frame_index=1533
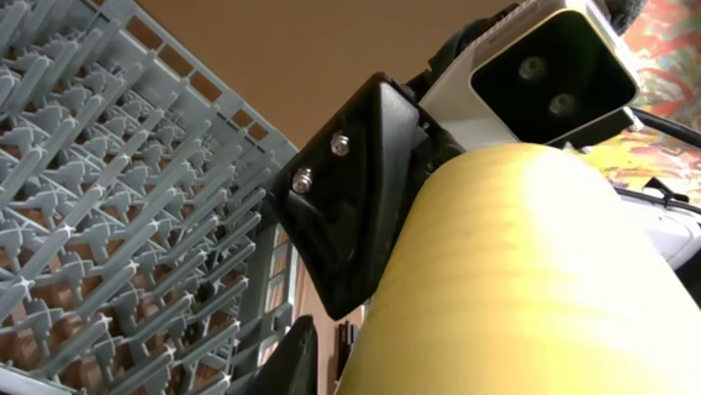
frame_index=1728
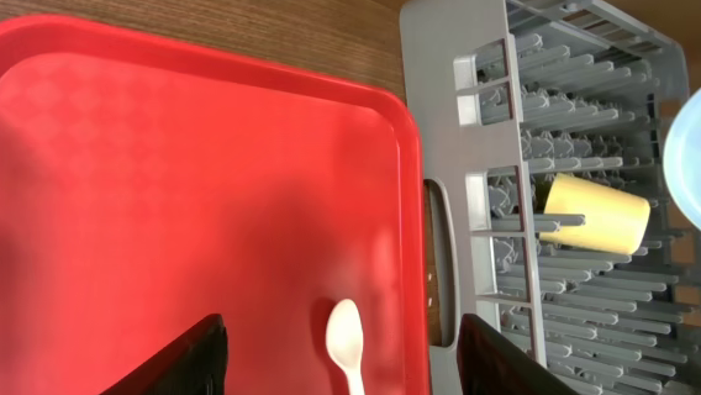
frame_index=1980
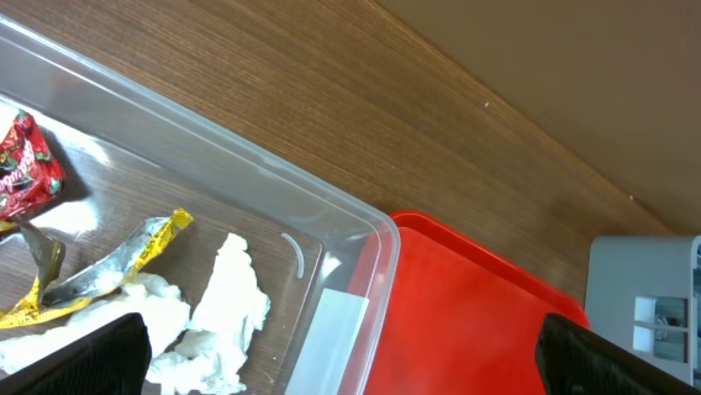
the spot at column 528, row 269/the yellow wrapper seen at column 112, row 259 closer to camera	The yellow wrapper seen at column 112, row 259.
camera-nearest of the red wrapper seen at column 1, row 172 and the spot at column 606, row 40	The red wrapper seen at column 1, row 172.
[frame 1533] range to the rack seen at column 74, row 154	16.2 inches.
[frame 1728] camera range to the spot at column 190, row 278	9.6 inches.
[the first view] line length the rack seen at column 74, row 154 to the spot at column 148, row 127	4.8 inches.
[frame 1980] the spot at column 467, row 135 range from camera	16.8 inches.
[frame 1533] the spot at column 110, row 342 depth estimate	12.7 inches.
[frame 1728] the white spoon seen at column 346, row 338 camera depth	11.6 inches.
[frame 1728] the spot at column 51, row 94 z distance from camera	8.1 inches.
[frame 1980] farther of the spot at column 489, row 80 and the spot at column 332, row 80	The spot at column 489, row 80.
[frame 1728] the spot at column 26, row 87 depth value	7.8 inches.
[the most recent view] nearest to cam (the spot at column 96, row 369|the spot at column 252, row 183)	The spot at column 96, row 369.
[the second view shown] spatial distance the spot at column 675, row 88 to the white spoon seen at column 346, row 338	24.7 inches.
